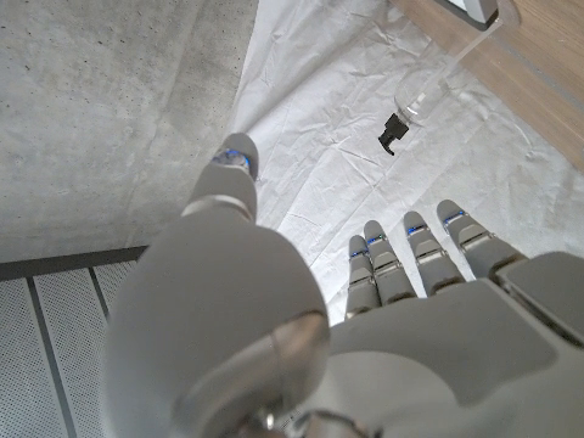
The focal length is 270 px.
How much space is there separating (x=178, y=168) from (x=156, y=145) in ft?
0.527

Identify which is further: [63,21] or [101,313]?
[101,313]

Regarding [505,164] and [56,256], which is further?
[56,256]

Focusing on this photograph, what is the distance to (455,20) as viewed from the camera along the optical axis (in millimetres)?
430

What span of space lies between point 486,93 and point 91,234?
166.7 cm

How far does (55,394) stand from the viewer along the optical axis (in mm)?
1094

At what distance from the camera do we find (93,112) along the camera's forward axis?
3.525 feet

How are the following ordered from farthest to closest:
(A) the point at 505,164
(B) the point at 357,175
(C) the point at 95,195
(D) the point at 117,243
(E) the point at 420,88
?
(D) the point at 117,243
(C) the point at 95,195
(B) the point at 357,175
(A) the point at 505,164
(E) the point at 420,88

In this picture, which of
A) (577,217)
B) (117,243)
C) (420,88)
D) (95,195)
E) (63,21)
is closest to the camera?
(420,88)

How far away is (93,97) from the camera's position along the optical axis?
1.043 meters

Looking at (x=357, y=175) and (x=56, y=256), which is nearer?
(x=357, y=175)

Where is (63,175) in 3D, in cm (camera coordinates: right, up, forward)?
(-84.3, 14.5, 117.4)

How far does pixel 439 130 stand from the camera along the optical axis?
0.643 meters

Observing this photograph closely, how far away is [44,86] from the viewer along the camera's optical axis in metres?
0.958

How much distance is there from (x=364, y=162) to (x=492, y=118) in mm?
330

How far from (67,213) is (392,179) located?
1.337m

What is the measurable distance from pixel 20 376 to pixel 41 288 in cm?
33.8

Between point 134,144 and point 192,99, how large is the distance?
29.1 centimetres

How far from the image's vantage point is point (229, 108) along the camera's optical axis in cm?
132.6

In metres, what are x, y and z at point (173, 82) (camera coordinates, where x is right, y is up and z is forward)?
(-0.435, 0.475, 1.131)

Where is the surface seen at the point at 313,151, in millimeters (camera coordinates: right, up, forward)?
(79, 205, 905)

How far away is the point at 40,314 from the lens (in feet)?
4.088

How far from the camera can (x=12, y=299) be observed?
1232 millimetres
